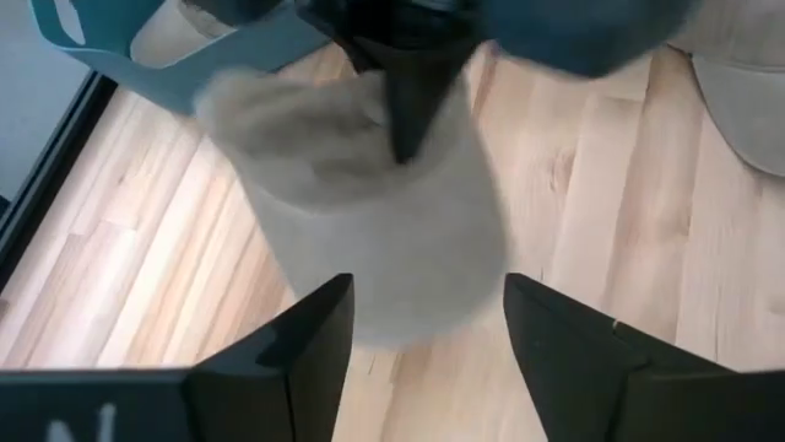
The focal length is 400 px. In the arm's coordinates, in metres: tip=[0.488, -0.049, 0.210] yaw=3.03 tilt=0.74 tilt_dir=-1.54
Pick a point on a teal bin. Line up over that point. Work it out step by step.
Teal bin: pixel (271, 43)
Going straight down, the gripper lands at: (446, 353)
Offset right in the picture ≈ -0.149 m
Offset up in the picture ≈ 0.273 m
Picture right, in the arm's axes = (cos(yaw), sin(yaw)) = (cos(3.03), sin(3.03)) = (-0.994, 0.111)
Picture up, in the arm's axes = (-sin(yaw), cos(yaw)) = (-0.111, -0.994)
Move = offset right * picture right + offset up * picture up = -0.149 * (-0.994, 0.111) + 0.273 * (-0.111, -0.994) = (0.118, -0.288) m
New position = tip + move = (0.488, -0.049) + (0.118, -0.288) = (0.606, -0.337) m
Length of the move = sqrt(0.118^2 + (-0.288)^2) = 0.311 m
Already lined up (within 0.02 m)? 0.311 >= 0.02, so no
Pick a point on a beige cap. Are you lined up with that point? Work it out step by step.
Beige cap: pixel (731, 37)
Going straight down, the gripper lands at: (446, 353)
Offset right in the picture ≈ 0.233 m
Offset up in the picture ≈ 0.229 m
Picture right, in the arm's axes = (cos(yaw), sin(yaw)) = (cos(3.03), sin(3.03)) = (-0.994, 0.111)
Picture up, in the arm's axes = (-sin(yaw), cos(yaw)) = (-0.111, -0.994)
Move = offset right * picture right + offset up * picture up = 0.233 * (-0.994, 0.111) + 0.229 * (-0.111, -0.994) = (-0.257, -0.202) m
New position = tip + move = (0.488, -0.049) + (-0.257, -0.202) = (0.231, -0.251) m
Length of the move = sqrt((-0.257)^2 + (-0.202)^2) = 0.327 m
Lined up (within 0.02 m)? 0.327 >= 0.02, so no
